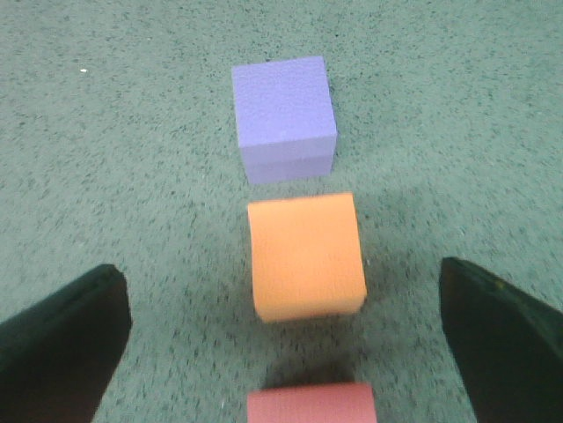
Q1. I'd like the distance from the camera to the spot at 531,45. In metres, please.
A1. 0.344 metres.

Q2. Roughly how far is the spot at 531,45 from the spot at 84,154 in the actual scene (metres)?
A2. 0.357 metres.

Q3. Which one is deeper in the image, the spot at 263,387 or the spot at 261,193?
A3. The spot at 261,193.

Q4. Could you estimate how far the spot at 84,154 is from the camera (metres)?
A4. 0.324 metres.

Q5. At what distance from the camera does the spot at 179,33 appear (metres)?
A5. 0.364 metres.

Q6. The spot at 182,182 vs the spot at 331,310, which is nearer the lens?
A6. The spot at 331,310.

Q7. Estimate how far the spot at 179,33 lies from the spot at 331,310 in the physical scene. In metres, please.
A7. 0.263 metres.

